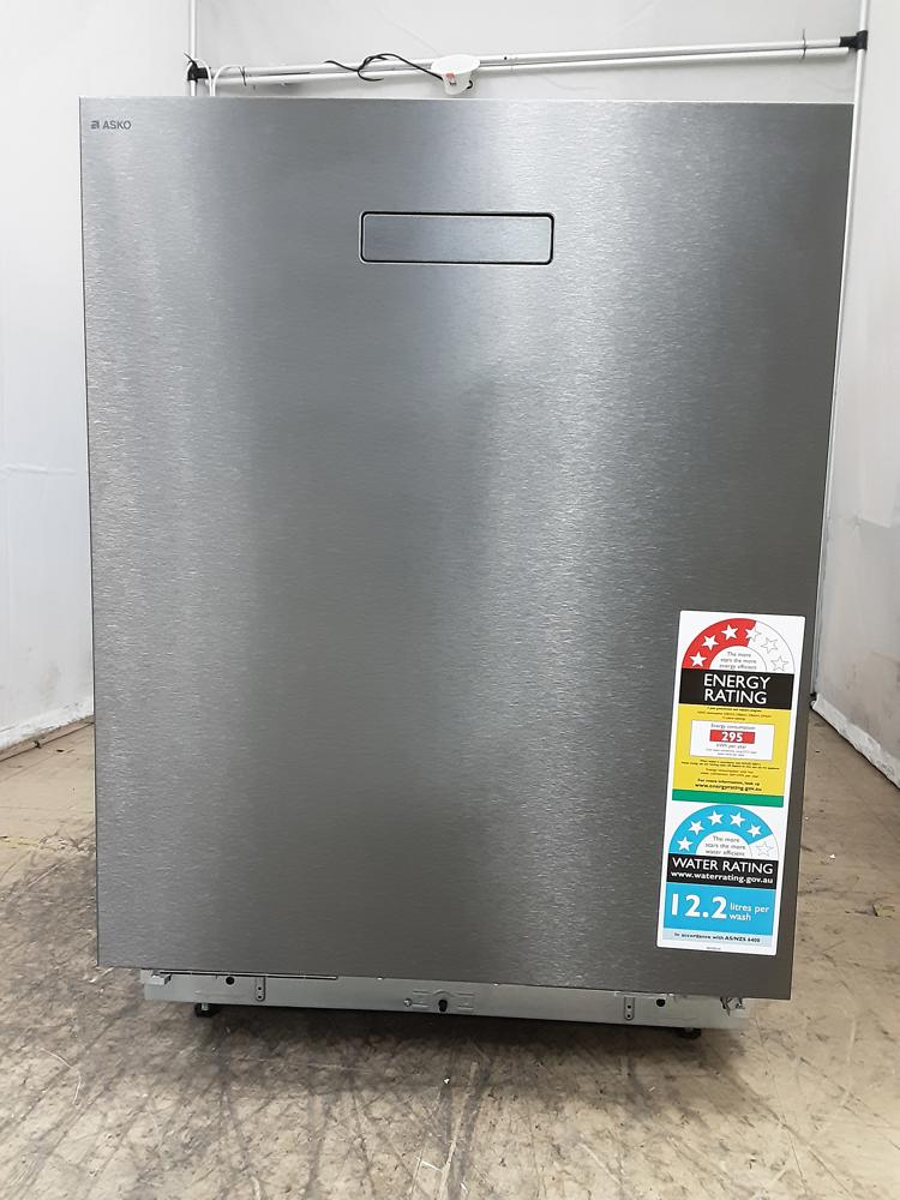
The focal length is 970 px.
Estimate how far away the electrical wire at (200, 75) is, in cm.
249.0
